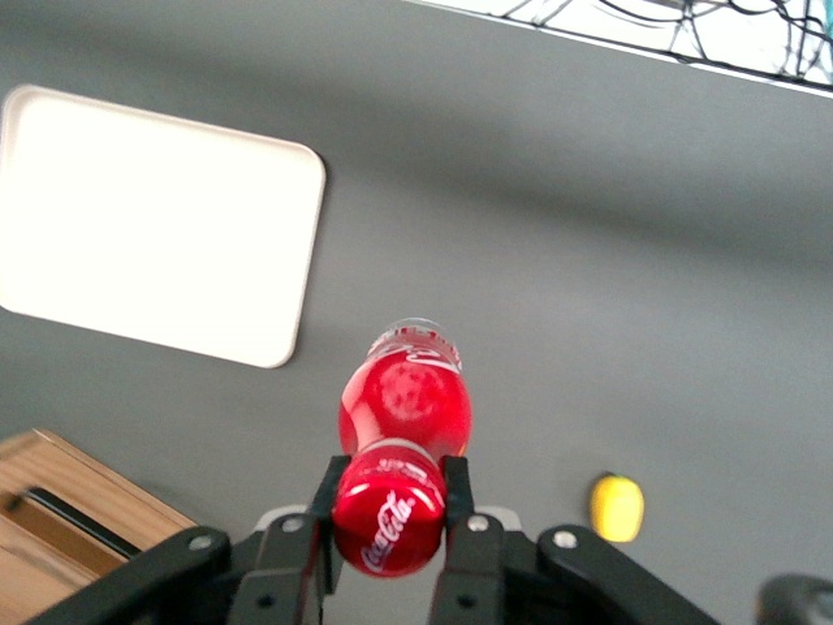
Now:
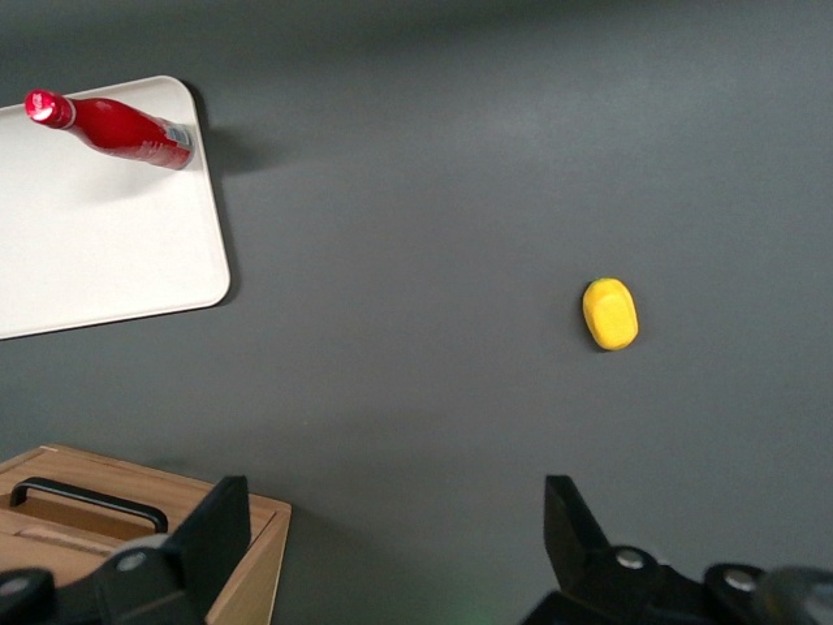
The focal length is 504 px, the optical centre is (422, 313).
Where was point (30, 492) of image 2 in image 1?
[27, 499]
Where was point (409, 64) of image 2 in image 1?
[531, 228]
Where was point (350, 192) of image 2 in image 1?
[433, 315]
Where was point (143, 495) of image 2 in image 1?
[130, 523]
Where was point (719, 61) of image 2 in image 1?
[786, 334]
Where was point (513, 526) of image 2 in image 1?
out of view
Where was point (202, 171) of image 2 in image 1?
[303, 241]
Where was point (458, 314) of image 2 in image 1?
[485, 457]
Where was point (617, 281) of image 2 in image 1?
[636, 488]
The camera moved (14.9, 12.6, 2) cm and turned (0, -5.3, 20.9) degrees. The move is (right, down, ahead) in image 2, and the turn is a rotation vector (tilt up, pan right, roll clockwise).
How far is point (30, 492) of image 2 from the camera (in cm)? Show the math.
Same point in image 1: (27, 499)
Lens distortion: small
Without the rotation = (27, 499) rotated by (0, 5.3, -20.9) degrees = (181, 602)
Disparity in x = 181 − 30 = 151 px
Pixels from centre = 181 − 422 = -241 px
Depth = (focal length × move right − pixels from centre × move ahead) ÷ disparity = (504 × 14.9 − (-241) × 2) ÷ 151 = (7509.6 − (-482)) ÷ 151 = 7991.6 ÷ 151 = 52.9 cm
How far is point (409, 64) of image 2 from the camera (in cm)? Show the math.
Same point in image 1: (531, 228)
Lens distortion: small
Without the rotation = (531, 228) rotated by (0, 5.3, -20.9) degrees = (541, 184)
Disparity in x = 541 − 409 = 132 px
Pixels from centre = 541 − 422 = 119 px
Depth = (focal length × move right − pixels from centre × move ahead) ÷ disparity = (504 × 14.9 − 119 × 2) ÷ 132 = (7509.6 − 238) ÷ 132 = 7271.6 ÷ 132 = 55.1 cm
